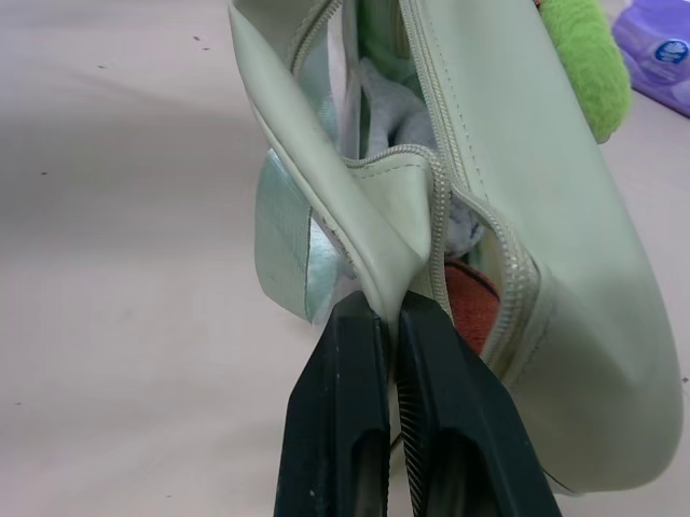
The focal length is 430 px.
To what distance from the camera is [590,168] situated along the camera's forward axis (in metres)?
0.101

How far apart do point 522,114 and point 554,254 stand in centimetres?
3.7

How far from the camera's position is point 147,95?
0.313 meters

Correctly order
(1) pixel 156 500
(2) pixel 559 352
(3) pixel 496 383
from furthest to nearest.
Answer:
1. (1) pixel 156 500
2. (2) pixel 559 352
3. (3) pixel 496 383

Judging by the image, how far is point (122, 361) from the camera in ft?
0.671

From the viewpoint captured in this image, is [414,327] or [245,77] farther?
[245,77]

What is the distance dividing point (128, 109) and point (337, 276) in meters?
0.262

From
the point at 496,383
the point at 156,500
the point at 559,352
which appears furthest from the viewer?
the point at 156,500

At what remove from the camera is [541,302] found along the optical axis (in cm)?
8.5

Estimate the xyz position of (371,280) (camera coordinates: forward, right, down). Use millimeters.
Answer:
(82, 6, 5)

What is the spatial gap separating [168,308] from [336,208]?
16.7 centimetres

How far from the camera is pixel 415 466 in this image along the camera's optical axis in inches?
2.75

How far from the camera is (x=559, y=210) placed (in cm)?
9.7

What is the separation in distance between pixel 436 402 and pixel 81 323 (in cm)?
20.7

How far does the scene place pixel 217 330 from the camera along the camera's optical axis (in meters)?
0.220

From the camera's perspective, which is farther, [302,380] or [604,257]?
[604,257]

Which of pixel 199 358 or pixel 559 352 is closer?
pixel 559 352

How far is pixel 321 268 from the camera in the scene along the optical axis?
0.122m

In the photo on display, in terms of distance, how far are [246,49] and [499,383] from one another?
9.5cm

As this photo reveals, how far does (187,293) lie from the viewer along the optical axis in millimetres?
229

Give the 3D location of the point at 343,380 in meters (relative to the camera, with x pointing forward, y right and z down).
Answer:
(0.065, 0.001, 0.019)

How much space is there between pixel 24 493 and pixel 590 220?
0.224 m

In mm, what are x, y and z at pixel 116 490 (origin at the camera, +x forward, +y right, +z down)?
(175, -92, 97)
